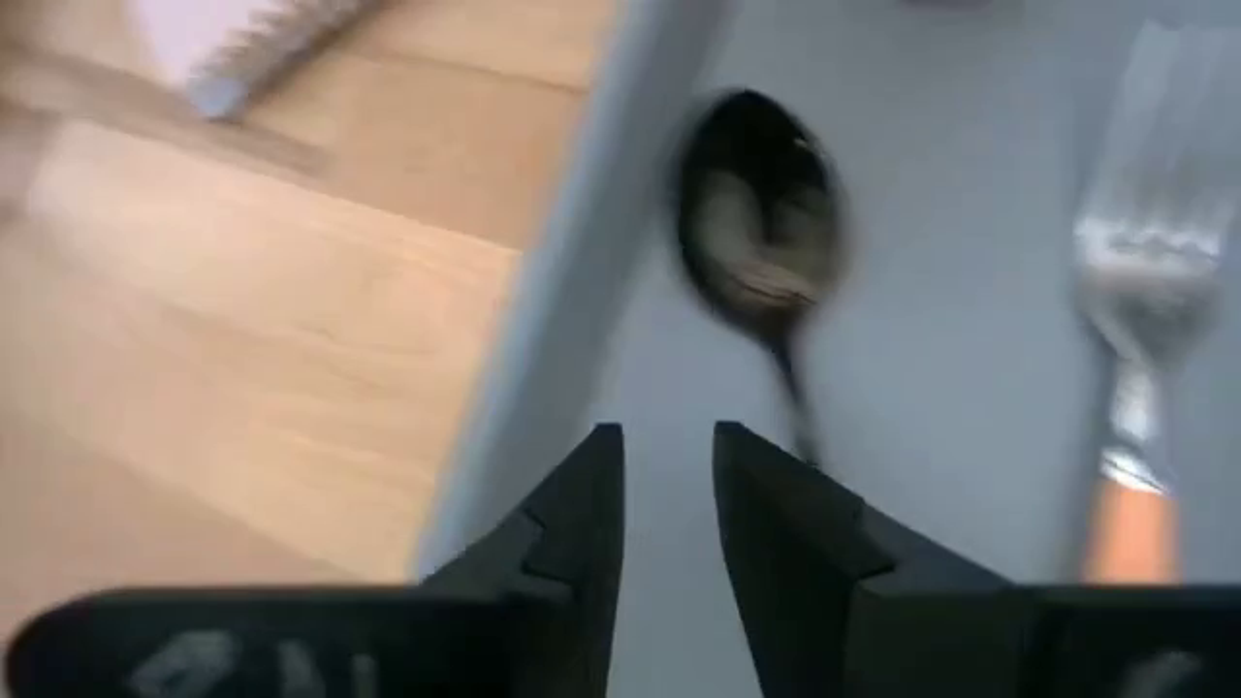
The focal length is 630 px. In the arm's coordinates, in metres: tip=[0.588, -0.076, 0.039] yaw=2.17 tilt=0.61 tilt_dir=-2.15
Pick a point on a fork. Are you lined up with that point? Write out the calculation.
Fork: at (1146, 272)
Going straight down, the gripper lands at: (706, 462)
Gap right in the picture: about 0.094 m
Gap up in the picture: about 0.039 m
Picture right, in the arm's axes = (cos(yaw), sin(yaw)) = (cos(2.17), sin(2.17)) = (-0.564, 0.826)
Picture up, in the arm's axes = (-sin(yaw), cos(yaw)) = (-0.826, -0.564)
Move = gap right * picture right + gap up * picture up = 0.094 * (-0.564, 0.826) + 0.039 * (-0.826, -0.564) = (-0.085, 0.056) m
New position = tip + move = (0.588, -0.076) + (-0.085, 0.056) = (0.503, -0.020) m
Distance to move = sqrt((-0.085)^2 + 0.056^2) = 0.102 m
Lined up (within 0.02 m)? 0.102 >= 0.02, so no
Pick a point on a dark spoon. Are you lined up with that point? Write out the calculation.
Dark spoon: at (763, 220)
Going straight down, the gripper lands at: (706, 462)
Gap right in the picture: about 0.015 m
Gap up in the picture: about 0.058 m
Picture right, in the arm's axes = (cos(yaw), sin(yaw)) = (cos(2.17), sin(2.17)) = (-0.564, 0.826)
Picture up, in the arm's axes = (-sin(yaw), cos(yaw)) = (-0.826, -0.564)
Move = gap right * picture right + gap up * picture up = 0.015 * (-0.564, 0.826) + 0.058 * (-0.826, -0.564) = (-0.056, -0.020) m
New position = tip + move = (0.588, -0.076) + (-0.056, -0.020) = (0.532, -0.096) m
Distance to move = sqrt((-0.056)^2 + (-0.020)^2) = 0.059 m
Lined up (within 0.02 m)? 0.059 >= 0.02, so no
